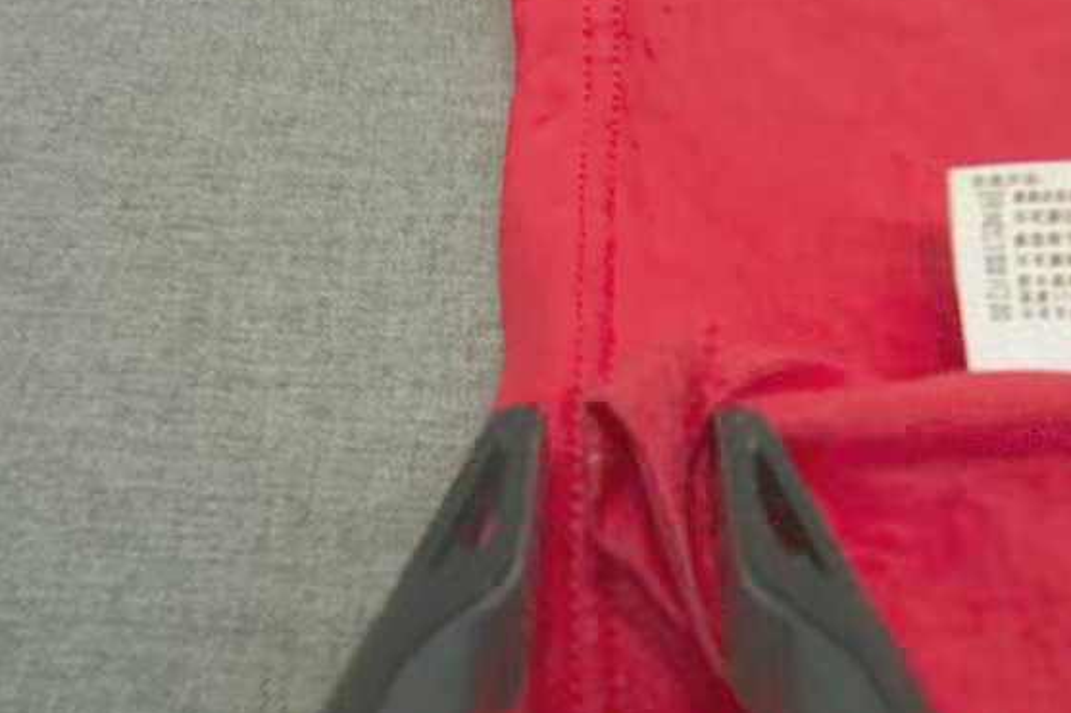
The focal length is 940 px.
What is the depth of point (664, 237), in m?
0.14
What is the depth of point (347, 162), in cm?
14.6
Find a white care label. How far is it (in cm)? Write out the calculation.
Location: (1046, 218)
Edge pixels: (1048, 161), (1058, 372)
Apparent size = √((1058 − 1048)² + (372 − 161)²) = 211 px
Physical size ≈ 2.9 cm
Depth = focal length × physical size / apparent size = 940 × 2.9 / 211 = 12.9 cm
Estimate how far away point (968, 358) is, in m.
0.12
